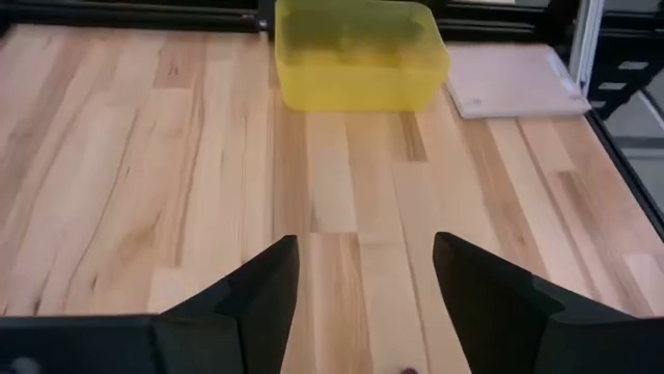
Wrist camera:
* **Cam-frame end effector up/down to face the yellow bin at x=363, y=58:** Up
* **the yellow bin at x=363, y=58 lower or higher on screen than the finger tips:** Higher
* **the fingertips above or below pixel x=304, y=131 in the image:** Below
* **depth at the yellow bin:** 43.8 centimeters
